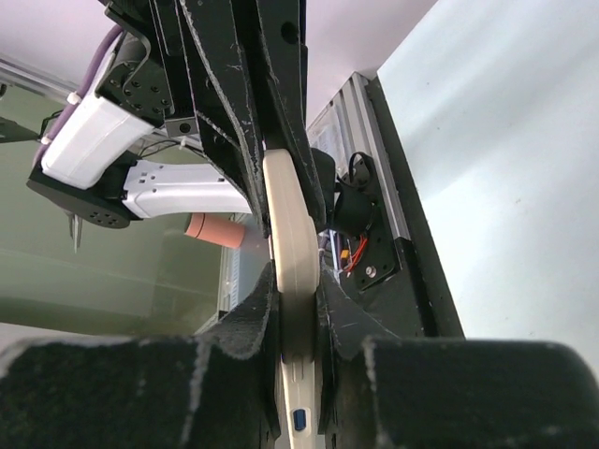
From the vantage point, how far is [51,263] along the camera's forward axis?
4.748 ft

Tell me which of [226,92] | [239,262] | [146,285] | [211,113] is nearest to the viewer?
[226,92]

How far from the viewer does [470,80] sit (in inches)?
16.81

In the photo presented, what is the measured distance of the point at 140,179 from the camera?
0.47 meters

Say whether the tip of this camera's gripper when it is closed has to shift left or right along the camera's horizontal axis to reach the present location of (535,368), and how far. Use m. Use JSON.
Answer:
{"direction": "right", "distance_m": 0.022}

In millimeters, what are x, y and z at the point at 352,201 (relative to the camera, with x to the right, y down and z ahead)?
(62, -32, 470)

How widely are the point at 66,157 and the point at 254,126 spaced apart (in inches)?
12.53

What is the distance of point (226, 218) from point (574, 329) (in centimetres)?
82.9

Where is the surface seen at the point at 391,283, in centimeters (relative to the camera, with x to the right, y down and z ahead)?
(10.4, 6.8, 43.4)

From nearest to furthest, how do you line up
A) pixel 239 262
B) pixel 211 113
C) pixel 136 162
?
1. pixel 211 113
2. pixel 136 162
3. pixel 239 262

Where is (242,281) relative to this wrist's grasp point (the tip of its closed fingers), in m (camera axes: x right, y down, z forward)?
(-0.136, 0.106, 0.678)

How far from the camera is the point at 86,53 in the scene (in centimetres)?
61.1

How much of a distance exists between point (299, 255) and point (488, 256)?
0.29 meters

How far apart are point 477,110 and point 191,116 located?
33.2 centimetres

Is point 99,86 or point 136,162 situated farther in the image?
point 136,162

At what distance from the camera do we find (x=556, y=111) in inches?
12.89

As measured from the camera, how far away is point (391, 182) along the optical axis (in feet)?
1.63

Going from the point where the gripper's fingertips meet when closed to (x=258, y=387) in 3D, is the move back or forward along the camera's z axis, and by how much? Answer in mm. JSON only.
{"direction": "back", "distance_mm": 81}

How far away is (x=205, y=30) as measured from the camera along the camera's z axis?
145mm

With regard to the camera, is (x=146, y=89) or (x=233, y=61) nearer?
(x=233, y=61)

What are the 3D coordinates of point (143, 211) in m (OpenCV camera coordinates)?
(-0.210, -0.019, 0.480)

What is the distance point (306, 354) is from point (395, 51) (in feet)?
1.91

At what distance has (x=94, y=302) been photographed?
164.1 centimetres

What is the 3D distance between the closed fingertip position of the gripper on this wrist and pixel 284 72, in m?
0.08

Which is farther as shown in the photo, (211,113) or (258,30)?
(211,113)

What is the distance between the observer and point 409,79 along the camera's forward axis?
526 mm

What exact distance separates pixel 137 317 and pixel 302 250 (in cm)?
187.5
